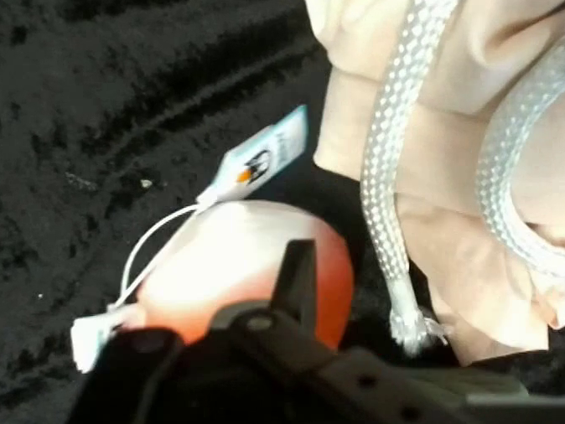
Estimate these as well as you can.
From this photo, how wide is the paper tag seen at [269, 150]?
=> 2.0 cm.
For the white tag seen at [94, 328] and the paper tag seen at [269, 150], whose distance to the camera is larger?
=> The paper tag.
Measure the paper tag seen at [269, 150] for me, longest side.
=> 6.0 cm.
